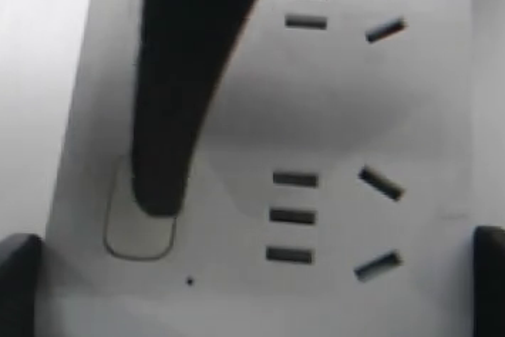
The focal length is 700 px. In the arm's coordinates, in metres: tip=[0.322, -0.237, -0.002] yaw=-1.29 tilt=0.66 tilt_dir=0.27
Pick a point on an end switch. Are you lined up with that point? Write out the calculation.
End switch: pixel (137, 233)
Going straight down, the gripper lands at: (257, 310)
Gap right in the image ≈ -0.018 m
Gap up in the image ≈ 0.010 m
Image right, in the arm's axes = (cos(yaw), sin(yaw)) = (cos(-1.29), sin(-1.29)) = (0.277, -0.961)
Image up, in the arm's axes = (-sin(yaw), cos(yaw)) = (0.961, 0.277)
Move = gap right × image right + gap up × image up = -0.018 × (0.277, -0.961) + 0.010 × (0.961, 0.277) = (0.005, 0.020) m
New position = tip + move = (0.322, -0.237) + (0.005, 0.020) = (0.327, -0.217) m
Distance to move = √(0.005² + 0.020²) = 0.021 m
Lined up (within 0.02 m)? 0.021 ≥ 0.02, so no
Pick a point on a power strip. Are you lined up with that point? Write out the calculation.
Power strip: pixel (363, 100)
Going straight down, the gripper lands at: (257, 310)
Gap right in the image ≈ 0.016 m
Gap up in the image ≈ 0.032 m
Image right, in the arm's axes = (cos(yaw), sin(yaw)) = (cos(-1.29), sin(-1.29)) = (0.277, -0.961)
Image up, in the arm's axes = (-sin(yaw), cos(yaw)) = (0.961, 0.277)
Move = gap right × image right + gap up × image up = 0.016 × (0.277, -0.961) + 0.032 × (0.961, 0.277) = (0.035, -0.007) m
New position = tip + move = (0.322, -0.237) + (0.035, -0.007) = (0.357, -0.244) m
Distance to move = √(0.035² + (-0.007)²) = 0.036 m
Lined up (within 0.02 m)? 0.036 ≥ 0.02, so no
